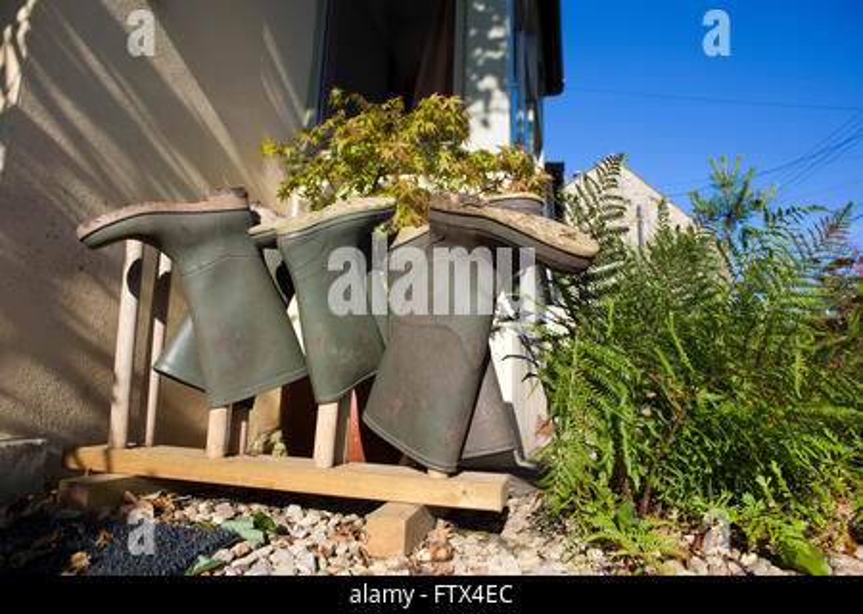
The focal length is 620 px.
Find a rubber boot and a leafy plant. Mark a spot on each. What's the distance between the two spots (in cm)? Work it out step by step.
Rubber boot: at (489, 388), depth ≈ 94.8 cm
Leafy plant: at (399, 156), depth ≈ 149.9 cm
Offset across the image ≈ 52.0 cm
Depth offset = 149.9 − 94.8 = 55.1 cm
Straight-line distance = √(offset across the image² + depth offset²) = √(52.0² + 55.1²) = 75.8 cm
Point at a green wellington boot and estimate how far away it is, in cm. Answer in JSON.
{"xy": [451, 334], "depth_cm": 90.9}
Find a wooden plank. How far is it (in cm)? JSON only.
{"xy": [302, 476], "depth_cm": 95.4}
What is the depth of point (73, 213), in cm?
113.8
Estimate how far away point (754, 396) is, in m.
0.800
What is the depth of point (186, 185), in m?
1.419
